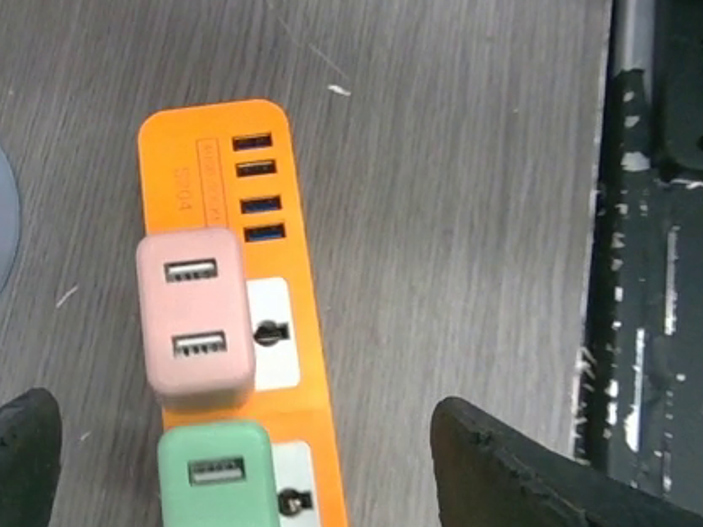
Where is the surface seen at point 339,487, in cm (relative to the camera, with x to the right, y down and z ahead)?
(-0.4, 6.3, 20.2)

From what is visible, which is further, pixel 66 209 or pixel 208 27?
pixel 208 27

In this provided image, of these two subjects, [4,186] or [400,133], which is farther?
[400,133]

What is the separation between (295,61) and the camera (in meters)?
0.28

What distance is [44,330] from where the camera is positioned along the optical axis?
23.6cm

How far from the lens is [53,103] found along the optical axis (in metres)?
0.26

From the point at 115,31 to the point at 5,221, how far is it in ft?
0.29

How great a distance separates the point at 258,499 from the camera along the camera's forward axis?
0.507ft

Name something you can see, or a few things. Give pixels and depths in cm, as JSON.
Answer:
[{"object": "grey wood-pattern table", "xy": [452, 66], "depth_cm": 28.4}, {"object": "pink plug", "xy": [194, 319], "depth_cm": 16.6}, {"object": "green plug", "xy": [221, 516], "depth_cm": 15.2}, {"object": "orange power strip", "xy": [241, 167], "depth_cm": 23.1}]

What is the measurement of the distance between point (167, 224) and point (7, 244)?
0.06 m

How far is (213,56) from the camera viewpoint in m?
0.28

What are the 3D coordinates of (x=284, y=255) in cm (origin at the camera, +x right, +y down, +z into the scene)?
(-2.1, -0.2, 22.2)

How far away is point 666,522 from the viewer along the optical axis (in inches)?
3.29

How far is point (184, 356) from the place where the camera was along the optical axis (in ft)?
0.54

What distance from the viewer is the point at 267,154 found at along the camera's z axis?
0.760 ft

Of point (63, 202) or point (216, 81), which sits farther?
point (216, 81)

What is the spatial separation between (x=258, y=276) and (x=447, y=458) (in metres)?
0.10

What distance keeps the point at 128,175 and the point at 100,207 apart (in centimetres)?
1.6
